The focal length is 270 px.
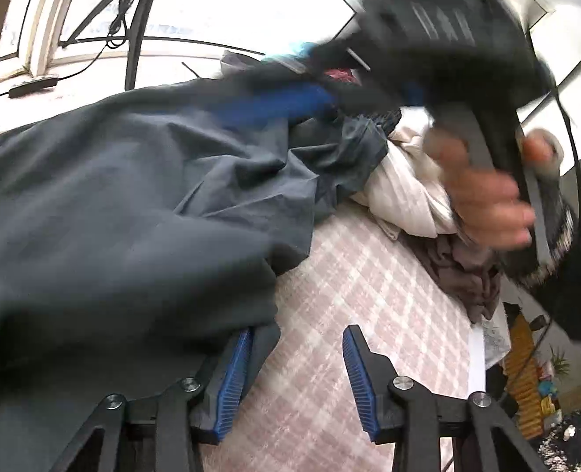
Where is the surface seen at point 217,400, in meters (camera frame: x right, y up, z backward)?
(-0.022, -0.048, -0.068)

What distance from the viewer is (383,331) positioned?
220 millimetres

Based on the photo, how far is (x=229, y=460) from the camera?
10.0 centimetres

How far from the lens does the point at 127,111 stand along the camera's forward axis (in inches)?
7.06

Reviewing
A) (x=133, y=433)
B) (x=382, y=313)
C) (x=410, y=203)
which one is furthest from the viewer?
(x=410, y=203)

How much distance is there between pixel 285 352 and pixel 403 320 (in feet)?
0.473

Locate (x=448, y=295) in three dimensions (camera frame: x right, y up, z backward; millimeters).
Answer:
(231, -83, -342)

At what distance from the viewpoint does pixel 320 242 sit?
250 mm

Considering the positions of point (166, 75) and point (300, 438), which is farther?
point (166, 75)

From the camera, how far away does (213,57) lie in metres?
0.471

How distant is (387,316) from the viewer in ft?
0.768

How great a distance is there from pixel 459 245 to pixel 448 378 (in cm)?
19.6

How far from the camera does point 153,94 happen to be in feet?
0.634

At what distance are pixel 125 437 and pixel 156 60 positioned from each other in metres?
0.511

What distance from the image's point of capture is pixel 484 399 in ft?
0.178

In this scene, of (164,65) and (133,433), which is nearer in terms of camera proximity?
(133,433)

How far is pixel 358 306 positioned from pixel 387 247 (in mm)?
118

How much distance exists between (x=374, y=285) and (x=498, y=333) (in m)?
0.983

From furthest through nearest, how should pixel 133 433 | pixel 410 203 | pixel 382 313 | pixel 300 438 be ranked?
pixel 410 203, pixel 382 313, pixel 300 438, pixel 133 433

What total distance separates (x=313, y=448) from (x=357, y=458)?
3.7cm

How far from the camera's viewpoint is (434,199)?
33.1 centimetres

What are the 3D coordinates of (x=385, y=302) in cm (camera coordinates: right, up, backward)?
(9.2, -6.4, -24.6)

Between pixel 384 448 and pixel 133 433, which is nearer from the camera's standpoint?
pixel 133 433
